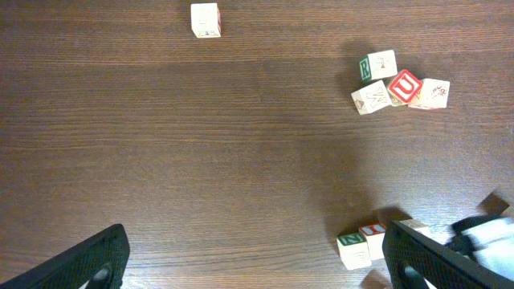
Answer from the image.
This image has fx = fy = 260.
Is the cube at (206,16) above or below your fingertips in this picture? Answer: above
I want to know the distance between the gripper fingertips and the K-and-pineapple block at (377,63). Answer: 28.1 cm
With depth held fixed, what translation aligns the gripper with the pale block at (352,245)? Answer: right: 11.4 cm / down: 17.2 cm
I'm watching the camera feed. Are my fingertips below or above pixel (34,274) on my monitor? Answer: above
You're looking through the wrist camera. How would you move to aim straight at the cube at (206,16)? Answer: left: 6.0 cm / up: 7.4 cm
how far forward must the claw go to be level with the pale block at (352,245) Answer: 15.6 cm
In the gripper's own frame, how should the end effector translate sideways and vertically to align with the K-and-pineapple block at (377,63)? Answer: right: 14.0 cm / up: 2.4 cm
